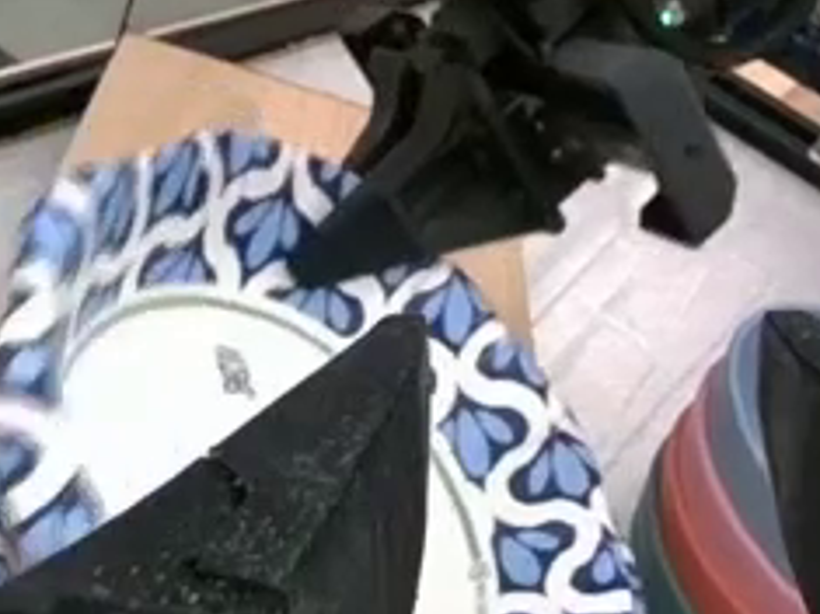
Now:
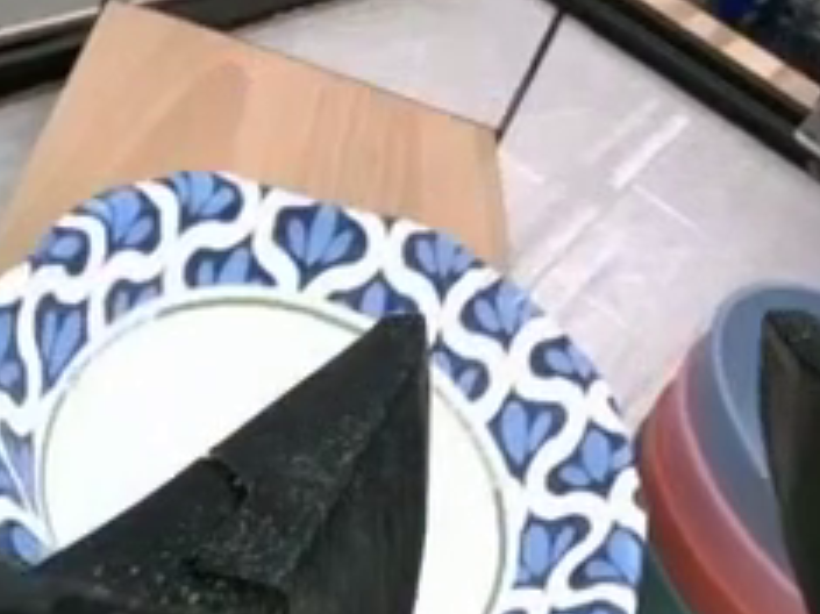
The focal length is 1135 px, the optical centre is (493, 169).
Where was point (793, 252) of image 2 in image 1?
[811, 271]
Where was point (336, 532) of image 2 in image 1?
on the gripper
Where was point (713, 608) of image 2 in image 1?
out of view
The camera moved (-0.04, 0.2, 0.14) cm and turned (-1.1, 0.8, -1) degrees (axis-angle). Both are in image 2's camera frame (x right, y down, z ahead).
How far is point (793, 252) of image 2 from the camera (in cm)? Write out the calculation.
In image 1: (811, 271)
Lens distortion: small
Without the rotation = (811, 271) rotated by (1.1, -0.8, 1) degrees = (792, 254)
Shift in y = 254 - 252 = 2 px, too small to triangulate
Depth by eye ≈ 63.8 cm
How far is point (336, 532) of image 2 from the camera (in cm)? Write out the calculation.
In image 1: it moves with the camera, so can't triangulate
Depth by eye ≈ 6.7 cm
